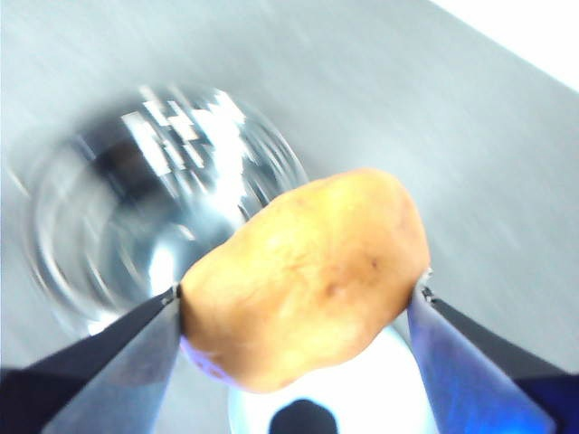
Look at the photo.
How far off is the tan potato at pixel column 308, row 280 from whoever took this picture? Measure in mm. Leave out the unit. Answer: 107
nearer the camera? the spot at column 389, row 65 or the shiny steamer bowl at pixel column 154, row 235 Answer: shiny steamer bowl at pixel column 154, row 235
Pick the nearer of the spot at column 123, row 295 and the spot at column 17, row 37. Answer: spot at column 123, row 295
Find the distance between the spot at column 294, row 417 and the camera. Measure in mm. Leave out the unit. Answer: 413
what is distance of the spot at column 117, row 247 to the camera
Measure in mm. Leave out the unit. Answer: 423
